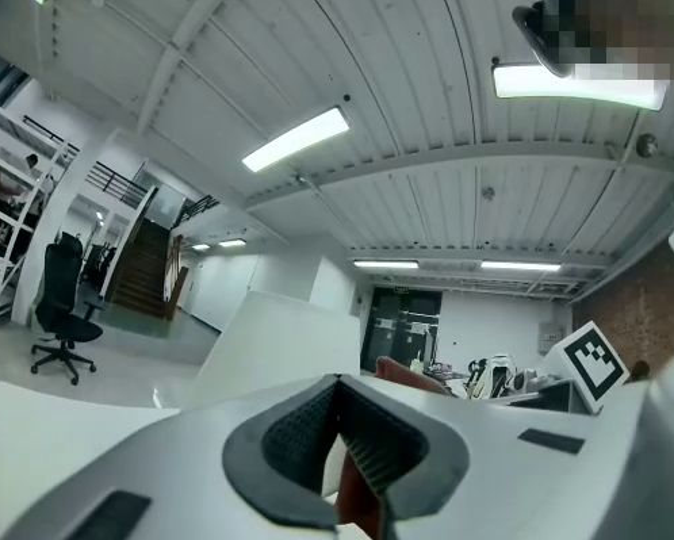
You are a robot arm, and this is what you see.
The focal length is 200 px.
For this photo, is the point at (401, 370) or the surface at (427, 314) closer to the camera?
point at (401, 370)
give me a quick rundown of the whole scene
It's a wide-angle view of an indoor workspace with a white ribbed ceiling and long bright lights, with dark gripper fingers in the foreground. An office chair and a staircase are on the left, and dark doors are at the back. On the right there's a cluttered area and a white box with a black-and-white square marker.
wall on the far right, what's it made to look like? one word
Brick
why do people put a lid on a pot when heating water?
The lid traps heat and steam, so the water boils faster and uses less energy.
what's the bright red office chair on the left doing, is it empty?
The office chair on the left is black, not red, and nobody is sitting in it.
